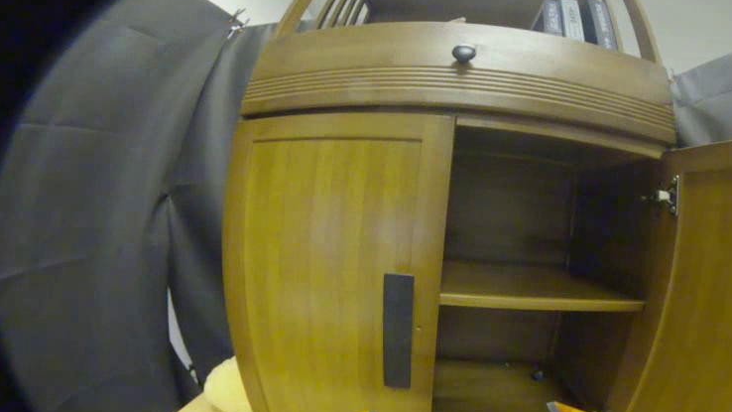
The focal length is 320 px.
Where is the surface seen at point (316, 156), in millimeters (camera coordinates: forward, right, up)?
(195, -32, 35)

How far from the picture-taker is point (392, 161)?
18.7 cm

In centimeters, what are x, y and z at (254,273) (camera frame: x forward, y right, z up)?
(20.4, -7.8, -4.8)

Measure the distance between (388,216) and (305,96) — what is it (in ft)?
0.343

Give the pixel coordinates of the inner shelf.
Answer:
[534, 286]

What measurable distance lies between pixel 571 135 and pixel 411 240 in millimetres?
129

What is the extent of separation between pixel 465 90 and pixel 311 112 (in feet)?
0.324

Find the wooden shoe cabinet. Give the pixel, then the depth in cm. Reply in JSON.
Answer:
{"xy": [460, 83], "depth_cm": 17.9}

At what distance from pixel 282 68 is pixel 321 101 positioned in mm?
48

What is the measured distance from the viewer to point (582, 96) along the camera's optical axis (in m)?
0.164

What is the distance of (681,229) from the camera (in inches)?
5.38

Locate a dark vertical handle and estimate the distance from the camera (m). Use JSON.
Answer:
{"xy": [398, 331], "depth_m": 0.185}

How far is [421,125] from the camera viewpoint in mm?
183

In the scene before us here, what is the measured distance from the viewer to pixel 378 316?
0.189m

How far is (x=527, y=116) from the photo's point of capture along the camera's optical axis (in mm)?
173

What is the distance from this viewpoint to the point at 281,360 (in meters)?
0.203

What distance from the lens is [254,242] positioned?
203mm
